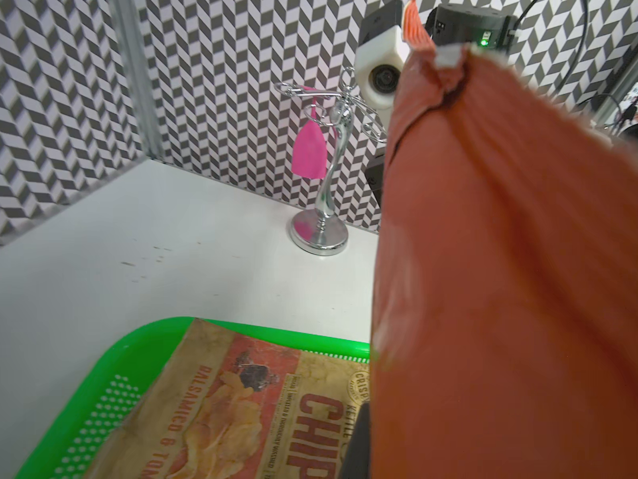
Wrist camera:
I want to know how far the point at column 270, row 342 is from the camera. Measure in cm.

Roughly 35.3 cm.

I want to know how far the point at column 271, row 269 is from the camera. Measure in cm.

Roughly 56.6 cm.

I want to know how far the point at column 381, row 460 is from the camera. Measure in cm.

Roughly 6.0 cm.

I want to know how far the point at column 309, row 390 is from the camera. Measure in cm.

Roughly 32.0 cm.

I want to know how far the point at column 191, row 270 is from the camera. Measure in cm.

Roughly 53.9 cm.

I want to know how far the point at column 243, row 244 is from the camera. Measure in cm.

Roughly 60.6 cm.

